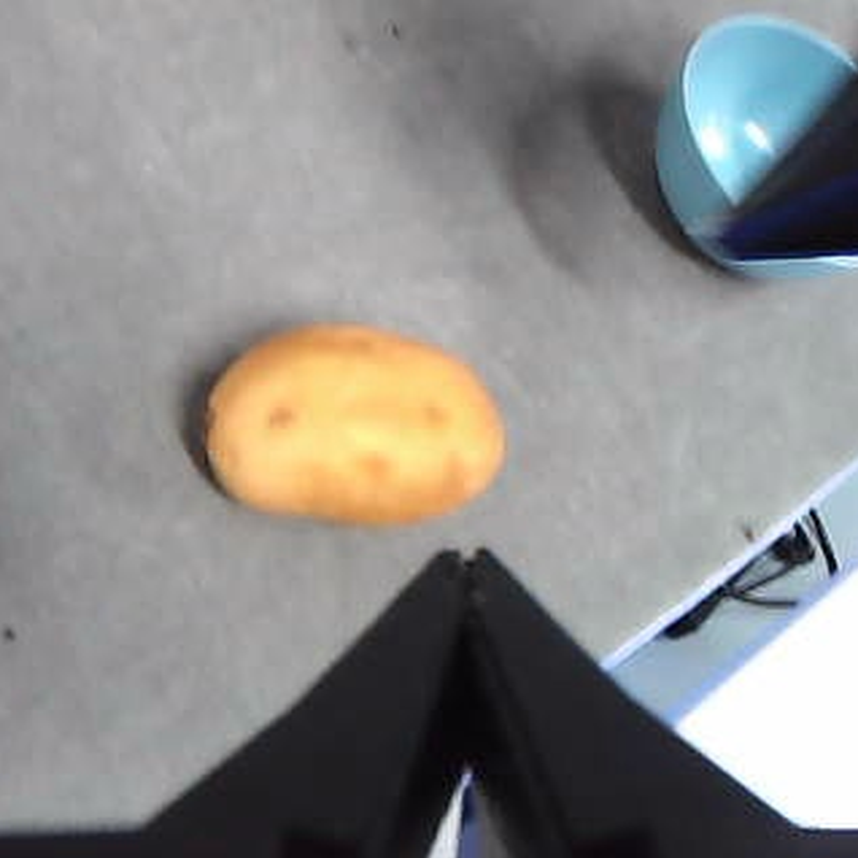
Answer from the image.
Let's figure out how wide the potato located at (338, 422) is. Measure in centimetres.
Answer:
Roughly 6.5 centimetres.
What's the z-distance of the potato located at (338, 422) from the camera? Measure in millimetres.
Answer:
Estimated at 381 millimetres.
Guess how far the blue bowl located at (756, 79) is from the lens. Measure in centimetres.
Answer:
Looks like 55.3 centimetres.
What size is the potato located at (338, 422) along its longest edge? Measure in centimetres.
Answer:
It comes to about 9.8 centimetres.
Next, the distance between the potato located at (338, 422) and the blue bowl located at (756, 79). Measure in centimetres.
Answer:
I get 28.2 centimetres.
